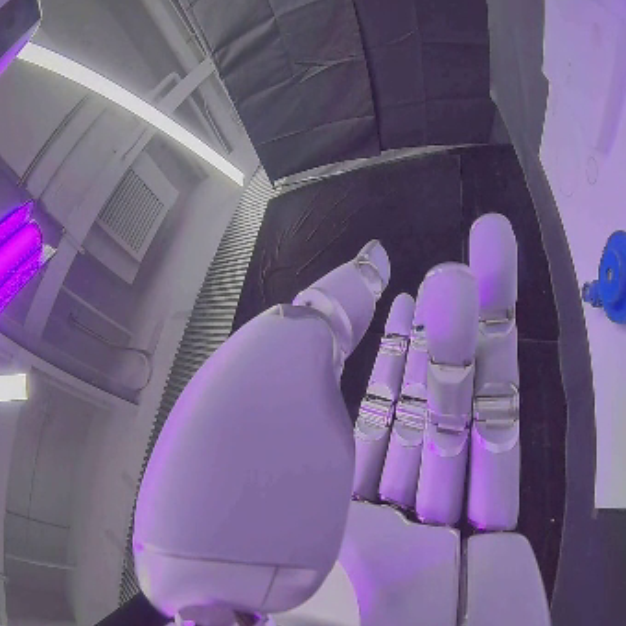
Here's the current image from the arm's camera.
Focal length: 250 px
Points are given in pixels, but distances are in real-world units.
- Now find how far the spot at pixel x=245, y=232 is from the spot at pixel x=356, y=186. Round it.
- Straight line: 67 centimeters.
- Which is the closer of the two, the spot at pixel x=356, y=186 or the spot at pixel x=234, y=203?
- the spot at pixel x=356, y=186
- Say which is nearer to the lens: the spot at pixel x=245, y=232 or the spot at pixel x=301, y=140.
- The spot at pixel x=301, y=140 is nearer the lens.
